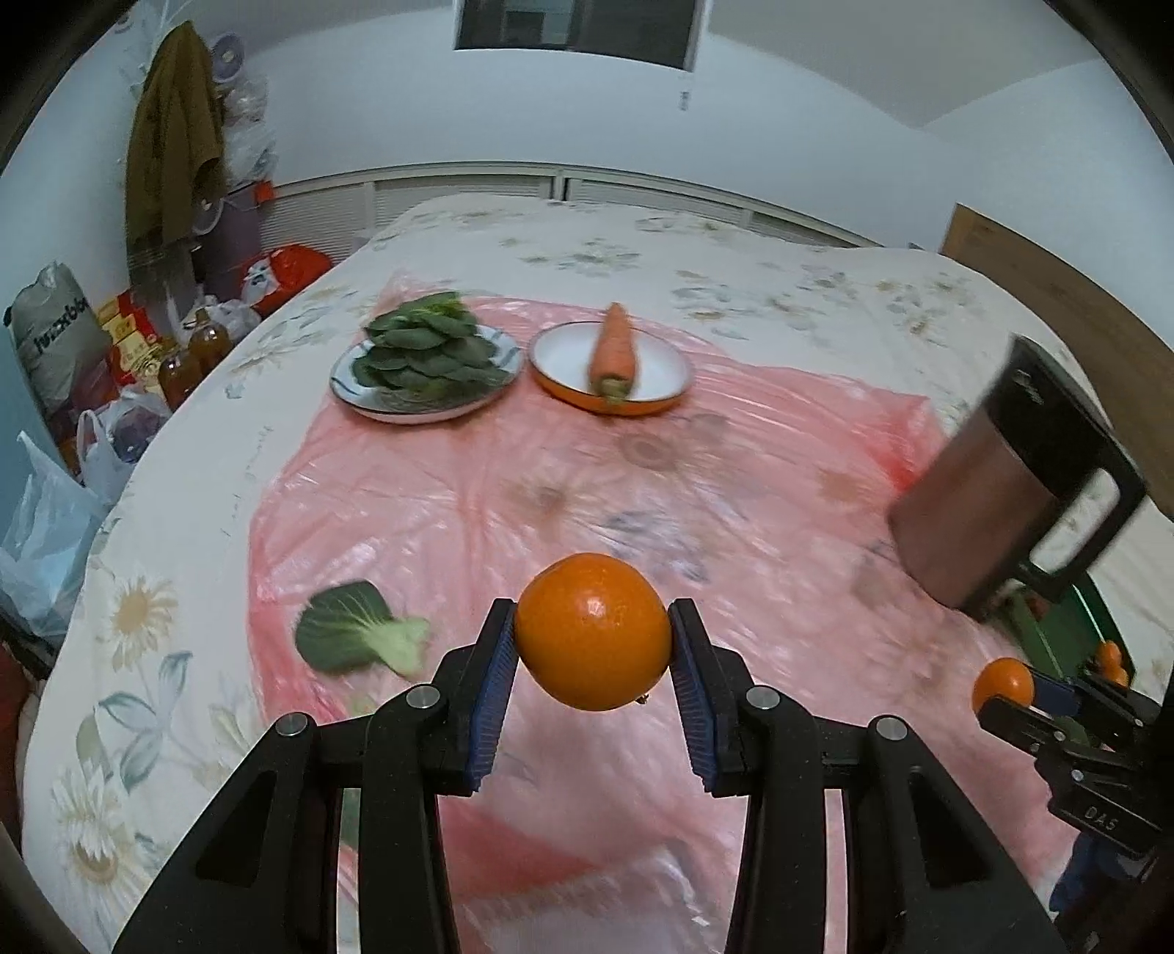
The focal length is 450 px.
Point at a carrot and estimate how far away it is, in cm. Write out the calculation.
Position in the image: (613, 352)
Edge pixels: (593, 350), (637, 363)
Size in pixels = √((637 − 593)² + (363 − 350)²) = 46 px
Actual size ≈ 4.3 cm
Depth = focal length × actual size / size in pixels = 450 × 4.3 / 46 = 42.1 cm
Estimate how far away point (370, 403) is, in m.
0.362
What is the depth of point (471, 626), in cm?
24.4
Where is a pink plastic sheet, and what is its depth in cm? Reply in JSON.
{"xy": [513, 483], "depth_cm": 32.7}
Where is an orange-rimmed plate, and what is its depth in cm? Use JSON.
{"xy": [660, 382], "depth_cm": 44.9}
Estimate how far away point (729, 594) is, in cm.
28.8
